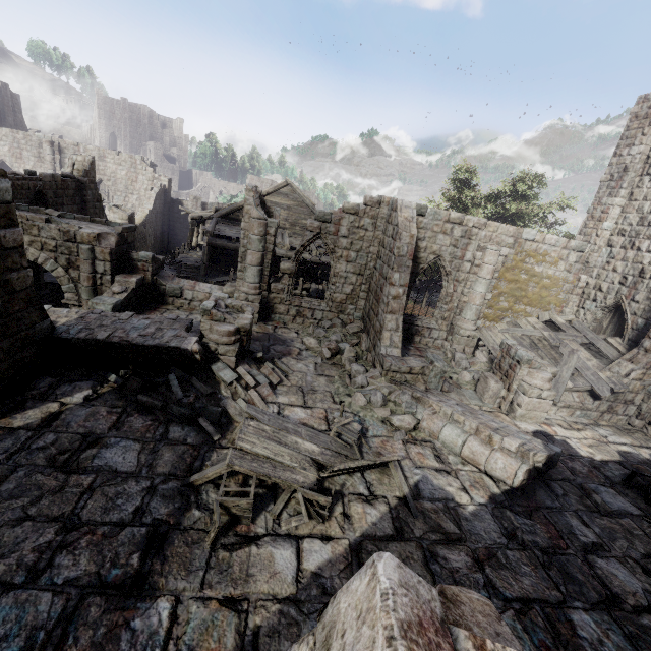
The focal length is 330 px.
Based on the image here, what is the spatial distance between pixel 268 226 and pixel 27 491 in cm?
1051

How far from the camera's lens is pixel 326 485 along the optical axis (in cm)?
670

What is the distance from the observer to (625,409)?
11805 millimetres

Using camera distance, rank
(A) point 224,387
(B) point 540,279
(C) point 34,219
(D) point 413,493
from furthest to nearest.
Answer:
(B) point 540,279 > (C) point 34,219 > (A) point 224,387 > (D) point 413,493

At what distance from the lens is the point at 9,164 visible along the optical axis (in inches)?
1214

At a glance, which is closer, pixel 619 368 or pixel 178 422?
pixel 178 422

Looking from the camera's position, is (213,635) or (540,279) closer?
(213,635)

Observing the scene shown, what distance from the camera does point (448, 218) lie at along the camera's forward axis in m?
13.7

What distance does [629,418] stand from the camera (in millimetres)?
11992

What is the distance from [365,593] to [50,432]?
8054 millimetres

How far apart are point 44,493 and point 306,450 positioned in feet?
14.8

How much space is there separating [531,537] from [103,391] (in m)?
10.1

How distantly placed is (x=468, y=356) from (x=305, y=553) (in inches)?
438

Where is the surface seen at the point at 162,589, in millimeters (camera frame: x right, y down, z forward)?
(-2241, 3624, 4469)

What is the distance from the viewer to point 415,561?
5574 millimetres

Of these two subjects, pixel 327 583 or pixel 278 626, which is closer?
pixel 278 626

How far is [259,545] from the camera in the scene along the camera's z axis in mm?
5293

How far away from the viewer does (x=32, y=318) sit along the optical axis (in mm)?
7797

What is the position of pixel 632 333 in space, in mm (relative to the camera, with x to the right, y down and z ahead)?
(11991, 298, 12727)

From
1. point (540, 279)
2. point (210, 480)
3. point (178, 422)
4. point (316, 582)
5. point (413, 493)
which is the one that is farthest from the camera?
point (540, 279)

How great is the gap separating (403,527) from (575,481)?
5.42m

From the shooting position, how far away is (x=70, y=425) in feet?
22.6

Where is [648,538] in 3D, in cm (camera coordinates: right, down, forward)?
(702, 463, 707)
